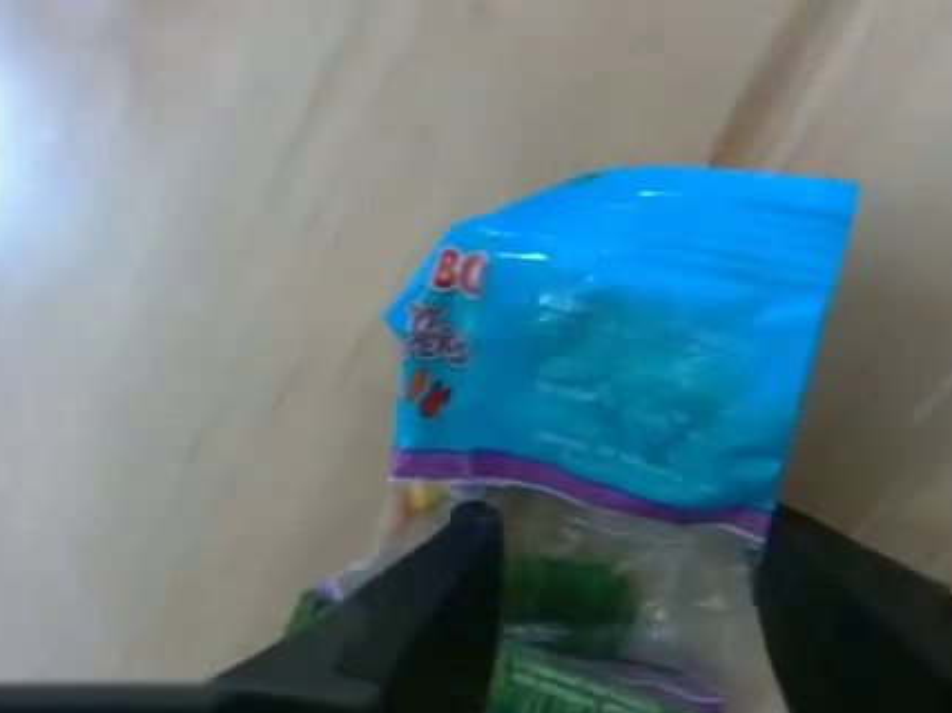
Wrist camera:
Question: Quick one: fingertip distance to the teal packet seen at (x=616, y=424)? [inches]
Answer: 1.2

